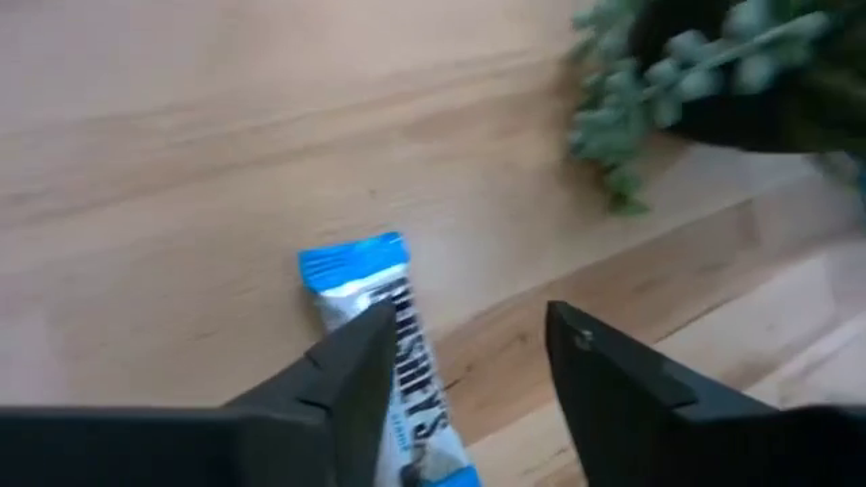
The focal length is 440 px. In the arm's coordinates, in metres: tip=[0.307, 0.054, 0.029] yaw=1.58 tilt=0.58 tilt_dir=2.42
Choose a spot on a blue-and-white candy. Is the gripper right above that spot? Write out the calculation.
Blue-and-white candy: pixel (355, 268)
Spot straight below the gripper: (417, 312)
Offset right in the image ~ -0.024 m
Offset up in the image ~ 0.014 m
Image right, in the arm's axes = (cos(yaw), sin(yaw)) = (cos(1.58), sin(1.58)) = (-0.009, 1.000)
Image up, in the arm's axes = (-sin(yaw), cos(yaw)) = (-1.000, -0.009)
Move = offset right * image right + offset up * image up = -0.024 * (-0.009, 1.000) + 0.014 * (-1.000, -0.009) = (-0.014, -0.024) m
Goal = tip + move = (0.307, 0.054) + (-0.014, -0.024) = (0.293, 0.030) m
Distance to move = sqrt((-0.014)**2 + (-0.024)**2) = 0.028 m
Lined up (within 0.02 m)? 0.028 >= 0.02, so no
